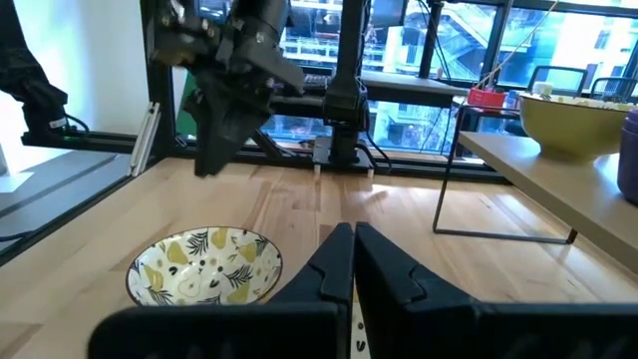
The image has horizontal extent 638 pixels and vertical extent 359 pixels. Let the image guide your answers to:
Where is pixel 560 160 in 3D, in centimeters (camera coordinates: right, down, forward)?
(23.3, -1.9, 31.5)

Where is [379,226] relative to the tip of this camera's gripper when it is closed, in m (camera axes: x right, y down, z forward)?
(0.069, 0.050, 0.357)

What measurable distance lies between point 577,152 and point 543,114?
0.156 feet

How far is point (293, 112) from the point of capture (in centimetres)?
108.9

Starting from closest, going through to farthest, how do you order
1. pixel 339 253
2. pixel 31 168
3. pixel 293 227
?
pixel 339 253, pixel 293 227, pixel 31 168

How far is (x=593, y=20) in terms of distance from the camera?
3059 mm

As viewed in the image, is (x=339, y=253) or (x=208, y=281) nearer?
(x=339, y=253)

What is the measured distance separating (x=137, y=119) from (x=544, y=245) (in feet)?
11.351

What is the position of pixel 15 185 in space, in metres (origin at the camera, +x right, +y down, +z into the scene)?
(-2.116, 0.046, 2.184)

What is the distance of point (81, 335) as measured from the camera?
25.4cm

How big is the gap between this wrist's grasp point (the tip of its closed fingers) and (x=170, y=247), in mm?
241

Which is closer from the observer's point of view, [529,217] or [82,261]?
[82,261]

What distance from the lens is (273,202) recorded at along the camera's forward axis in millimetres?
509

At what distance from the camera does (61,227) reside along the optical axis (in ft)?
1.281

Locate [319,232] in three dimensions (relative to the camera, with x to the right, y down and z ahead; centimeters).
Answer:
(-0.7, 7.2, 43.8)

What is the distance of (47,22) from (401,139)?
316.2 cm

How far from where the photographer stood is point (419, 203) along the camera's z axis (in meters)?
0.552

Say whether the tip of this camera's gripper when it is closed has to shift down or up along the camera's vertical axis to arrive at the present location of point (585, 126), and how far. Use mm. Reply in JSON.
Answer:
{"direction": "up", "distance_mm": 65}

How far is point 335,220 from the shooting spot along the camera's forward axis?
0.471 meters

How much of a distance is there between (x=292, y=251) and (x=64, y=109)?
619 millimetres

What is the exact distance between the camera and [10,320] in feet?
0.861

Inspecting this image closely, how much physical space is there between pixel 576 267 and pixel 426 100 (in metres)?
0.822

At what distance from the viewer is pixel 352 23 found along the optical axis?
1.831ft

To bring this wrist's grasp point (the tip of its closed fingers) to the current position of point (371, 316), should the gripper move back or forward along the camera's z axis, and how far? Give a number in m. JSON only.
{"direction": "back", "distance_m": 0.031}

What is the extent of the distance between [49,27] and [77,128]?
8.979ft

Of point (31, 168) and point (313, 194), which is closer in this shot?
point (313, 194)

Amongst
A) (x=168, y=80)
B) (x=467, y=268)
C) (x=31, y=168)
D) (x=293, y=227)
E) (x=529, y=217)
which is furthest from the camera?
(x=31, y=168)
